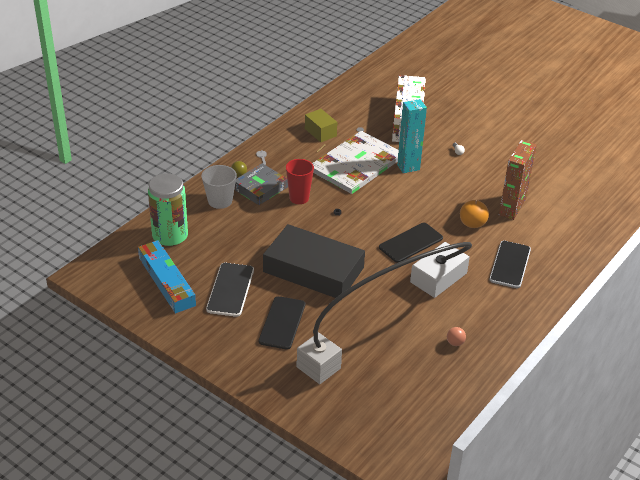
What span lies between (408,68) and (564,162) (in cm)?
56.9

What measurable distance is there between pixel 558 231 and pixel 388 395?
2.190 feet

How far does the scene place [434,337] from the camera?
2261mm

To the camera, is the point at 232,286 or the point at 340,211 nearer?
the point at 232,286

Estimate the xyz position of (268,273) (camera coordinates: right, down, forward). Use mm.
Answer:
(-115, 75, 2393)

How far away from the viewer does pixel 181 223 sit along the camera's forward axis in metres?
2.43

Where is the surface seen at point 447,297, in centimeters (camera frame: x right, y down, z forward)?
(27.9, 12.6, 235.4)

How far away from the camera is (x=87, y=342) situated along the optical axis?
3.50 metres

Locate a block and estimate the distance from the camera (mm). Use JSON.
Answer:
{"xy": [320, 125], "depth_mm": 2756}

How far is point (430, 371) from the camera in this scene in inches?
86.18

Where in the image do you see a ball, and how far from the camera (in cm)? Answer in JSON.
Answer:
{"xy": [456, 336], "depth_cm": 221.8}

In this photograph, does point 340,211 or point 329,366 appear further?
point 340,211

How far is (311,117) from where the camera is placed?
2782 mm

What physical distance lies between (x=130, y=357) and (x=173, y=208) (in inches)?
47.07

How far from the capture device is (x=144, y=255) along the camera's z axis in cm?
237.8

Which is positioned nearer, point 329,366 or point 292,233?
point 329,366

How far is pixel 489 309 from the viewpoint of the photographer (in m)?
2.33

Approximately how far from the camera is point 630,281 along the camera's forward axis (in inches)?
87.24

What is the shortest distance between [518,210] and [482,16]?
945 millimetres
